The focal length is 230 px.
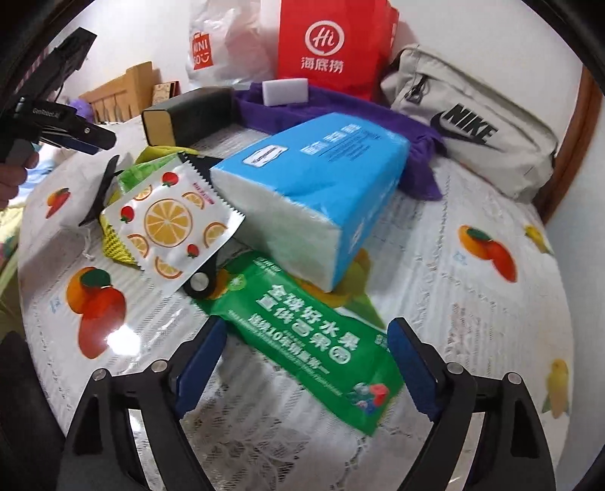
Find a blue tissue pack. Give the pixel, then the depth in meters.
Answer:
(314, 181), 0.114 meters

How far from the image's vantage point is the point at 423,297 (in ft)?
0.47

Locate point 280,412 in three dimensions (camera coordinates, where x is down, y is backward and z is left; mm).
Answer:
(75, -93, 13)

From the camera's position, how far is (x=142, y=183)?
0.346 feet

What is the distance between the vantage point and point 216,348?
0.10m

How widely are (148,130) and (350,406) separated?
1.221 ft

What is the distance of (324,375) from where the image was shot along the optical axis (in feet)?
0.35

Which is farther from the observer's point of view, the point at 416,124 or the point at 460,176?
the point at 416,124

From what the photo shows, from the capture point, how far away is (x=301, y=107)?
36.7cm

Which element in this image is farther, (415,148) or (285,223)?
(415,148)

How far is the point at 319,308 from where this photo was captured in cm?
13.0

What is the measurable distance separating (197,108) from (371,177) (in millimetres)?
252

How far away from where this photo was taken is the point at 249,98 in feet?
1.14

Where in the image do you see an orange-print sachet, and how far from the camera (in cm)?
(174,223), 11.1 cm

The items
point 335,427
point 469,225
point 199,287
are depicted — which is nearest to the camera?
point 335,427

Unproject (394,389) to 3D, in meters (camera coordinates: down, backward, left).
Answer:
(0.071, -0.103, -0.046)

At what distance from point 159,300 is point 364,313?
12.7cm

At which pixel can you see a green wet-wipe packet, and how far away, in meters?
(314,336), 0.119 meters

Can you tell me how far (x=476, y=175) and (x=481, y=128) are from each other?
8.6 cm

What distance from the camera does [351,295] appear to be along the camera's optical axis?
0.14 m

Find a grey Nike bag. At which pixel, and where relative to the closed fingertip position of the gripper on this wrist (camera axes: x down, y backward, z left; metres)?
[473, 125], offset (-0.252, -0.133, -0.269)
